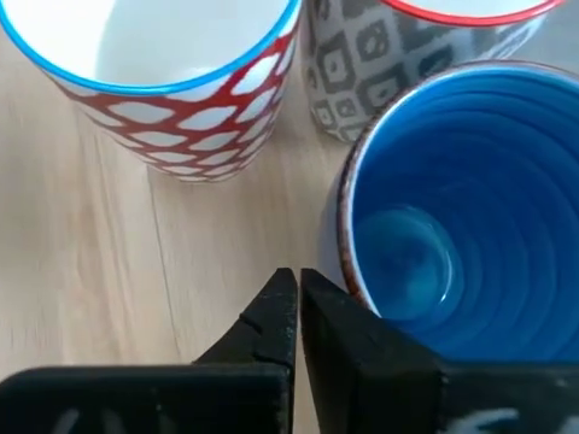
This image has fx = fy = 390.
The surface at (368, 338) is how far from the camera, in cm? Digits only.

6.8

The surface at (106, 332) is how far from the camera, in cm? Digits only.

21.9

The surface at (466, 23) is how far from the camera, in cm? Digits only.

10.4

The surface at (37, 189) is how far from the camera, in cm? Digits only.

23.4

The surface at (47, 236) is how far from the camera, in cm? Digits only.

22.8

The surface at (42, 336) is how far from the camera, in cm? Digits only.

21.5

